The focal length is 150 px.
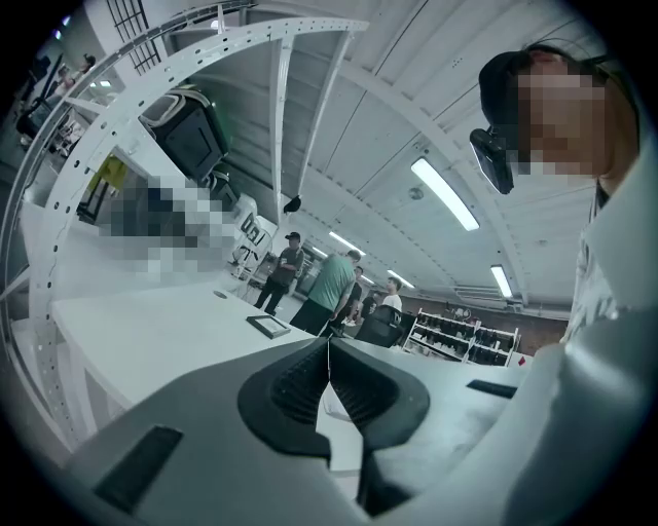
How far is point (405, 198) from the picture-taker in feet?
7.57

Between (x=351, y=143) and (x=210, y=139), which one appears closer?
(x=210, y=139)

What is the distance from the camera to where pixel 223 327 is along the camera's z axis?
339 millimetres

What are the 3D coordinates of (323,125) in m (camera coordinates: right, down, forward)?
(-0.052, -1.895, 1.750)

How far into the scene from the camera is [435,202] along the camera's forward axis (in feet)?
6.63

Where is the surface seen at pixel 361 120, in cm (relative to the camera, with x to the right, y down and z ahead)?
(41.2, -170.9, 147.0)

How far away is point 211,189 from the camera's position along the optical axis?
22.39 inches

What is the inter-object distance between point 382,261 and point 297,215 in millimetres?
3158

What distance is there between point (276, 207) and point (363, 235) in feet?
10.66

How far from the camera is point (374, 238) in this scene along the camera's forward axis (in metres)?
4.02

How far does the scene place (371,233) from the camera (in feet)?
12.70

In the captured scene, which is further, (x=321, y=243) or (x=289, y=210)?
(x=321, y=243)

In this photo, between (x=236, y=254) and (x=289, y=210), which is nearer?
(x=289, y=210)

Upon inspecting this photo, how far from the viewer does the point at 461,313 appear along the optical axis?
128.77 inches

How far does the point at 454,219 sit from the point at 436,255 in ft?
4.52

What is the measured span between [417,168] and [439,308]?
4293 mm

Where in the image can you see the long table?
[133, 330]

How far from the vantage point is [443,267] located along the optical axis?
345.6 cm
